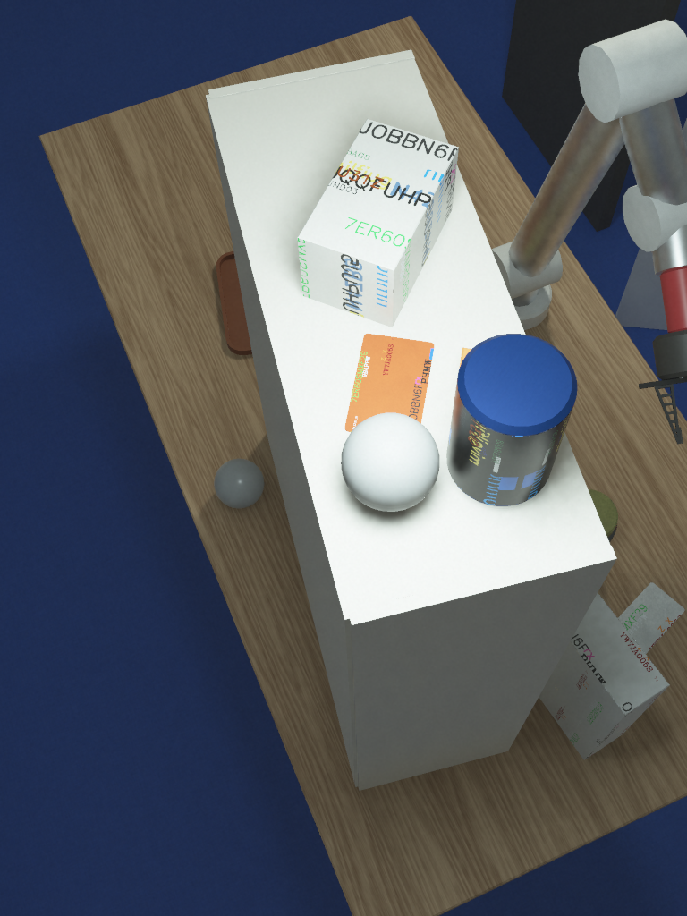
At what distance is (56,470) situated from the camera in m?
2.480

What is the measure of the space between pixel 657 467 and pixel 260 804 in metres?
1.147

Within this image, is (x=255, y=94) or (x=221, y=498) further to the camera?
(x=221, y=498)

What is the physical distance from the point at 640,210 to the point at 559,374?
59.7 centimetres

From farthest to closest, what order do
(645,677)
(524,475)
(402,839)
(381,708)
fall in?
(402,839), (645,677), (381,708), (524,475)

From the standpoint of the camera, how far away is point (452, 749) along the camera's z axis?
1.152 m

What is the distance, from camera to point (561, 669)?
115.2 cm

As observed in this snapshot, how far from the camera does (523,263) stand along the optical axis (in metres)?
1.406

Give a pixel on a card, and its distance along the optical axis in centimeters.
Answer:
[390,378], 77.2 centimeters

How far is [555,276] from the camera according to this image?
145.6 cm

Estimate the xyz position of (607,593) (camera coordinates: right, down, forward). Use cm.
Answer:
(34.0, 17.4, 134.1)

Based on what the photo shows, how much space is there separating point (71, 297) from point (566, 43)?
4.594 ft

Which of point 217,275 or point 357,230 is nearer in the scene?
point 357,230

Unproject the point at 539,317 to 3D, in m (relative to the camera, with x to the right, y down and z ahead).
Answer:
(0.285, -0.205, 1.512)

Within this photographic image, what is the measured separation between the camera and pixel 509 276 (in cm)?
142.8

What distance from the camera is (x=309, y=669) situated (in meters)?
1.304

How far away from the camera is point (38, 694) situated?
87.85 inches

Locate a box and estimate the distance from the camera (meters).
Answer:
(600,682), 1.061 meters

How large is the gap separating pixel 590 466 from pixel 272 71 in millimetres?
893
